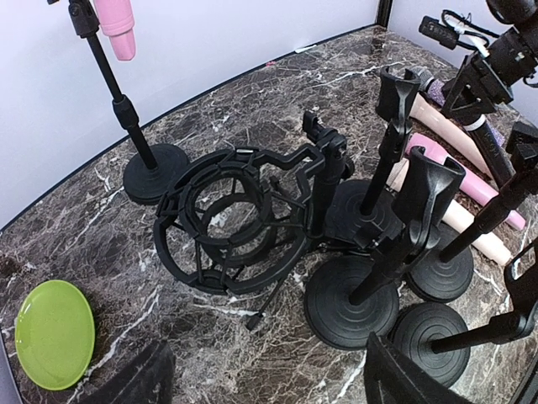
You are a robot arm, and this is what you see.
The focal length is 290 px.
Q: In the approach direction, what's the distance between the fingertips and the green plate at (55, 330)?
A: 13.4 centimeters
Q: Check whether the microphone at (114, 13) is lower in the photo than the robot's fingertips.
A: no
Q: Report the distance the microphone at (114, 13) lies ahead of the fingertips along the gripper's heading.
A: 17.6 centimeters
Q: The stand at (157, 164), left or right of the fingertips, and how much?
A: 15.9 centimeters left
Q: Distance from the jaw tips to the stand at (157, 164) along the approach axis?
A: 33.1 centimeters
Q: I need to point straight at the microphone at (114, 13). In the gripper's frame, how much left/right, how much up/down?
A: 13.1 centimeters left / 16.0 centimeters up
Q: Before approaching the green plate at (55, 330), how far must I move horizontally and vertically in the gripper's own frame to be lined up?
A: 28.1 centimeters left / 18.8 centimeters down
